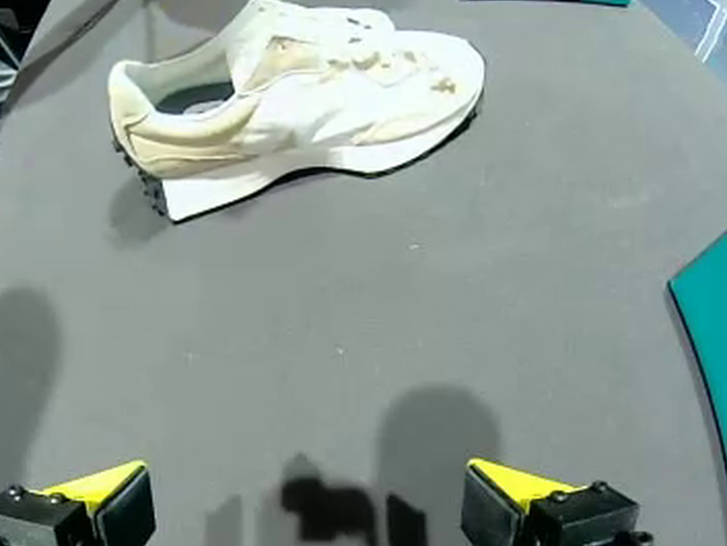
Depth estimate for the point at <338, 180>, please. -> 32.6 cm.
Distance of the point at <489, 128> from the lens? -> Somewhere near 35.3 cm.
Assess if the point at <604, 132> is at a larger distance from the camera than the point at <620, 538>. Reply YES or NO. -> YES.
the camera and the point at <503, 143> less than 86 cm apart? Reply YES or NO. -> YES.
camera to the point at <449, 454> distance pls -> The depth is 23.9 cm.
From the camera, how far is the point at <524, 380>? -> I'd estimate 25.8 cm.
